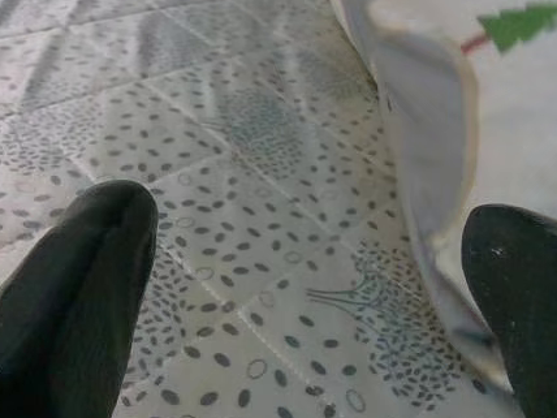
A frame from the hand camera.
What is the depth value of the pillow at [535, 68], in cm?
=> Maybe 27.7cm.
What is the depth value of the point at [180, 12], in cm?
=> Maybe 53.4cm.
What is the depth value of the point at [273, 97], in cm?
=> Maybe 45.9cm.
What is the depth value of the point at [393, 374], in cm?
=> Maybe 28.1cm.
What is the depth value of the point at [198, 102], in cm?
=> Maybe 42.2cm.
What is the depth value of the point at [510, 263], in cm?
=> Maybe 8.7cm.
